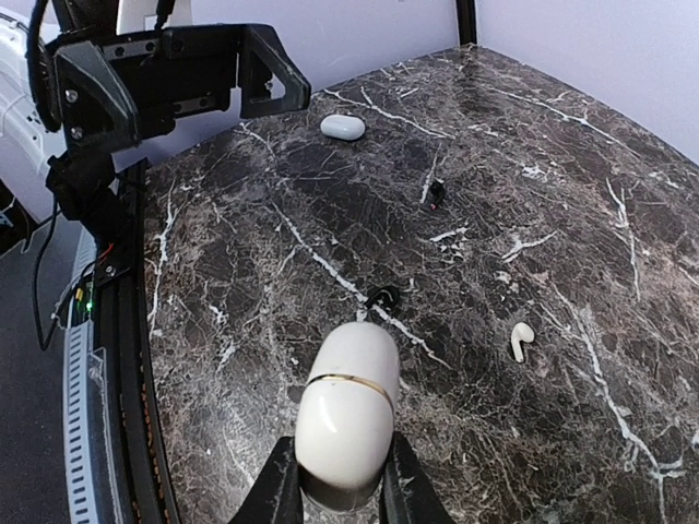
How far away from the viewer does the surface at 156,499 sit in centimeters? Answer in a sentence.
The image puts the surface at 156,499 at a depth of 24.0 cm.
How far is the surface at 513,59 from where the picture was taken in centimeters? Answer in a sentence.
The image puts the surface at 513,59 at a depth of 58.7 cm.
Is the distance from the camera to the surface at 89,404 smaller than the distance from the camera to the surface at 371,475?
No.
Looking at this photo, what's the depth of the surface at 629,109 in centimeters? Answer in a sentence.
The depth of the surface at 629,109 is 43.2 cm.
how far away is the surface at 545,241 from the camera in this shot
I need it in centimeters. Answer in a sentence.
The z-distance from the camera to the surface at 545,241 is 32.0 cm.
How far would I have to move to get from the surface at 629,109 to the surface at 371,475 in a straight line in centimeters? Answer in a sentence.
A string stretched from the surface at 629,109 to the surface at 371,475 would measure 64.2 cm.
